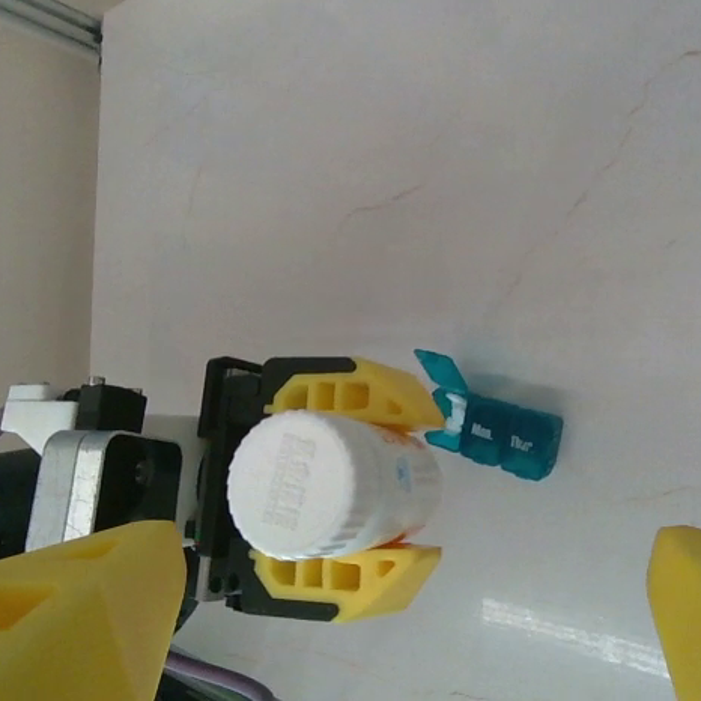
In a straight line, is the teal containers at (498,430) within 670 mm of where the gripper's fingertips are? Answer yes or no.
=> Yes.
Moving the white bottle at (324,488) horizontally to reach the teal containers at (498,430): right or left?
=> Right.
Picture the gripper moving 40 mm forward the way it points: would its fingertips end up short of the white bottle at (324,488)? Answer yes or no.
=> Yes.
